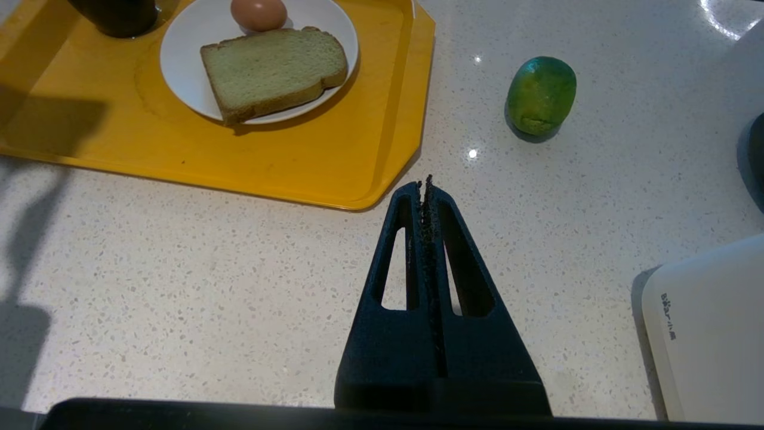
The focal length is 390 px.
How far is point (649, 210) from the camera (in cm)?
35.3
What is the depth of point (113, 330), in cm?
28.4
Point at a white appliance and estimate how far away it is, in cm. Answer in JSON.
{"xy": [711, 335], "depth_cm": 23.7}
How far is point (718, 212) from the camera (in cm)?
35.6
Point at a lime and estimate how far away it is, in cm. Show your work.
Location: (541, 94)
Opposite edges: (511, 84), (571, 108)
Apparent span = √((571 - 511)² + (108 - 84)²) = 65 px
Real span ≈ 5.7 cm
Distance = focal length × real span / apparent span = 390 × 5.7 / 65 = 34.2 cm
